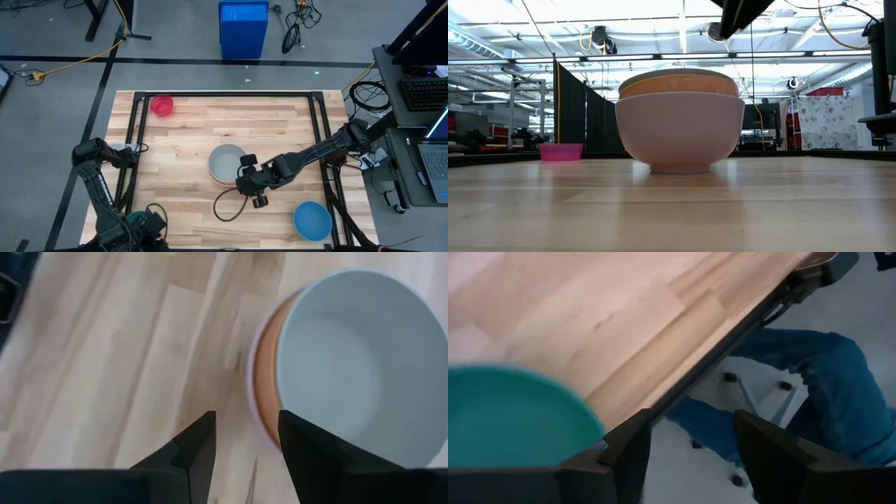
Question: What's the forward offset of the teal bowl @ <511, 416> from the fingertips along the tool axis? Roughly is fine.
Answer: ~9 cm

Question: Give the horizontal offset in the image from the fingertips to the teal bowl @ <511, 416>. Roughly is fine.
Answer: 16 cm left

